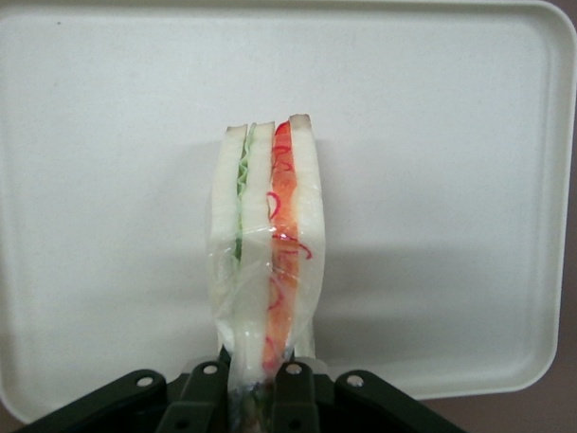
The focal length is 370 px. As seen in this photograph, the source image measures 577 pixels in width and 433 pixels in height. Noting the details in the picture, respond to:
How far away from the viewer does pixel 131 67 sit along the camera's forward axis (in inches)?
8.80

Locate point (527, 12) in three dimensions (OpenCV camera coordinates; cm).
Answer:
(15.5, -13.2, 23.9)

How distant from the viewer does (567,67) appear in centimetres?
24.5

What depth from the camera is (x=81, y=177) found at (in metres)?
0.228

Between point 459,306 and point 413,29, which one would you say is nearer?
point 413,29

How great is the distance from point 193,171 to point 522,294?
9.67 inches

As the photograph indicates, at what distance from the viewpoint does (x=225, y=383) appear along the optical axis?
0.112 m

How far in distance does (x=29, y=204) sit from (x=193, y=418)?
203 mm

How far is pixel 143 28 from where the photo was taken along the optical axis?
0.727ft

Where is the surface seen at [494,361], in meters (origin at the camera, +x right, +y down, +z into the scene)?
(0.151, 0.107, 0.265)

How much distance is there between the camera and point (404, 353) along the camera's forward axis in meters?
0.258

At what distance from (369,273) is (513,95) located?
0.505 ft

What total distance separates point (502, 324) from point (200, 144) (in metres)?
0.246

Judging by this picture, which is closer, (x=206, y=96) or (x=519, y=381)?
(x=206, y=96)

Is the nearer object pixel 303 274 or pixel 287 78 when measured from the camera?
pixel 303 274

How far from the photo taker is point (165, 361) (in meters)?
0.245

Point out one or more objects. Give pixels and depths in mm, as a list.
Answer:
- tray (99, 180): 229 mm

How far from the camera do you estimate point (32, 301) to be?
23.3 centimetres
